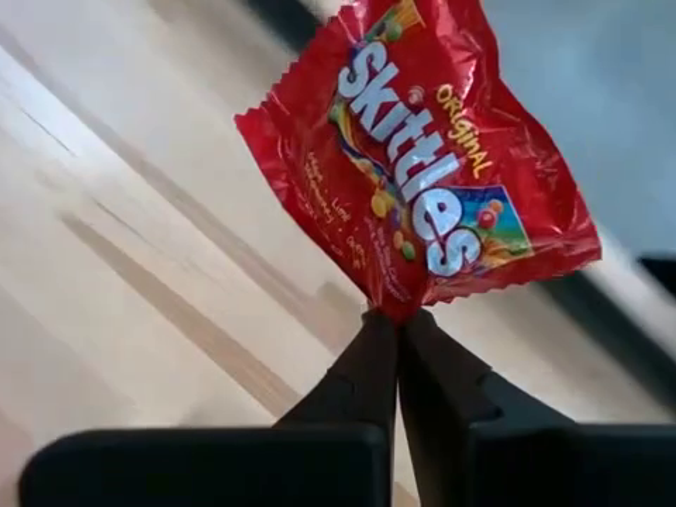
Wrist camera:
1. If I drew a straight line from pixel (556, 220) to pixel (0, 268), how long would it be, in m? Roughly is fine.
approx 0.24 m
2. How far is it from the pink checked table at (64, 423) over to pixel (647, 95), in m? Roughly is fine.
I'd need a view that shows the pink checked table, and this one doesn't.
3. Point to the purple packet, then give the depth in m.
I can't find the purple packet in this picture.
